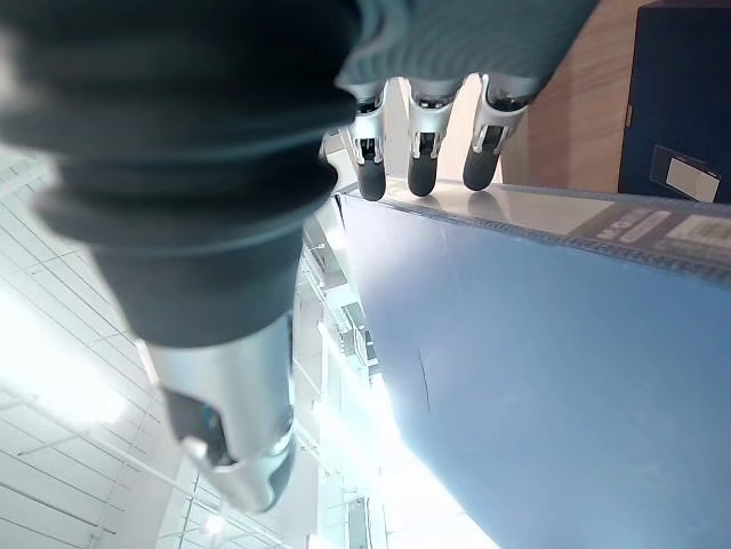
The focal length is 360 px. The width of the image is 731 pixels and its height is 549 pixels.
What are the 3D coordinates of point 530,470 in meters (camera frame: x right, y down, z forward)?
(0.079, 0.078, 0.158)

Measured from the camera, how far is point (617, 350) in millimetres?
94

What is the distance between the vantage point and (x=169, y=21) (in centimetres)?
4.1

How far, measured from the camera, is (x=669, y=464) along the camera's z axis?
0.097 meters

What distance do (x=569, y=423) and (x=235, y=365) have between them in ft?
0.373

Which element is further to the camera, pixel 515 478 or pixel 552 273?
pixel 515 478

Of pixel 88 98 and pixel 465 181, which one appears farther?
pixel 465 181

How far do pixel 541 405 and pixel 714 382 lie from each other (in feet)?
0.193

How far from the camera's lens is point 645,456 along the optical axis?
0.338 feet

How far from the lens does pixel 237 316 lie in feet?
0.213

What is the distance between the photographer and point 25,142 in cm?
4.7

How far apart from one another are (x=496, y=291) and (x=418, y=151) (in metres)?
0.064

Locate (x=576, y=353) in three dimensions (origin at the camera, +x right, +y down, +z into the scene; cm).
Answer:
(6.7, 1.8, 10.7)

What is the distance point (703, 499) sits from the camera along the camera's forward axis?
0.094 m

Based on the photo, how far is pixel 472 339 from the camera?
0.155 meters

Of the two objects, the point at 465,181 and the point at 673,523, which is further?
the point at 465,181

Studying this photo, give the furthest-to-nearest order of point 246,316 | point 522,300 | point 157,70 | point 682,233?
point 522,300 → point 682,233 → point 246,316 → point 157,70

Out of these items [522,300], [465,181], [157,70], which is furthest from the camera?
[465,181]

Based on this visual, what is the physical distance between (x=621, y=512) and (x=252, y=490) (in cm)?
12.6

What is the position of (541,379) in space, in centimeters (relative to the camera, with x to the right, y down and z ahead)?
(6.7, 3.0, 12.6)

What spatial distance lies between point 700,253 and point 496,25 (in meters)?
0.064

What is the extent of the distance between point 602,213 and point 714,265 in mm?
43

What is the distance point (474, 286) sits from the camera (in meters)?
0.138
